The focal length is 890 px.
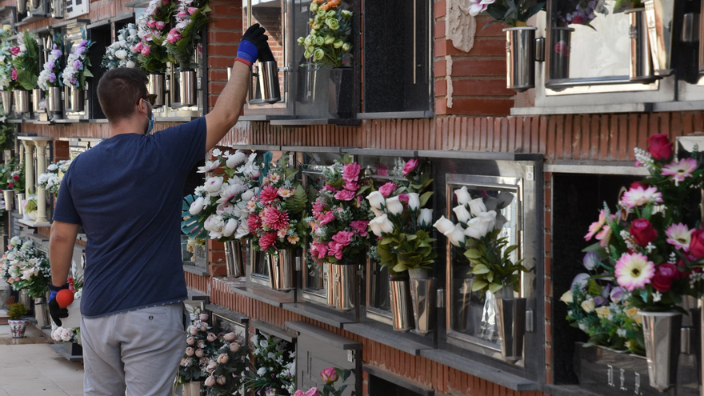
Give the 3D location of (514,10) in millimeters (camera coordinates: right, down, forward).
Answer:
(583, -673, 3215)

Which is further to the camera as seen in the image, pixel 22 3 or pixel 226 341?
pixel 22 3

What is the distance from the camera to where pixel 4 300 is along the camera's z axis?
13.4 metres

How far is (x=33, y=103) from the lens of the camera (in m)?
11.3

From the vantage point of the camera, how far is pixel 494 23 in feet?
12.6

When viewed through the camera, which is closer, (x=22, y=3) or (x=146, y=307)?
(x=146, y=307)

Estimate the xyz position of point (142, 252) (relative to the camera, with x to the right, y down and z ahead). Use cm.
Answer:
(-86, 22, 364)

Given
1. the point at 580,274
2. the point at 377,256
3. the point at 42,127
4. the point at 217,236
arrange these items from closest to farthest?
the point at 580,274
the point at 377,256
the point at 217,236
the point at 42,127

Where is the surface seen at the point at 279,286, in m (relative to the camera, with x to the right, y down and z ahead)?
(-0.42, 0.51, 5.16)

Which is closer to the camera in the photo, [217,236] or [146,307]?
[146,307]

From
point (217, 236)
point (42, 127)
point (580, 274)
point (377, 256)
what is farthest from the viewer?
point (42, 127)

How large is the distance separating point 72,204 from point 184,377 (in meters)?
2.71

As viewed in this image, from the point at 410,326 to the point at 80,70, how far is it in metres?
6.31

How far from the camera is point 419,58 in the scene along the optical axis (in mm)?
4332

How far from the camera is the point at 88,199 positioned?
3613 mm

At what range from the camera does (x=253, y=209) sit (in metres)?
5.05

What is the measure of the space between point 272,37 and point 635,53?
2.87 metres

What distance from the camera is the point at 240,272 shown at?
19.0 feet

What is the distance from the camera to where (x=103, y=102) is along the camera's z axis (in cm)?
377

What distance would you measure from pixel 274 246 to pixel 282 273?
19 centimetres

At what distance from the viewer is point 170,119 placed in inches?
272

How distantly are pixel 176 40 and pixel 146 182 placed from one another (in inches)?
126

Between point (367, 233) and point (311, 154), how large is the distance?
85 centimetres
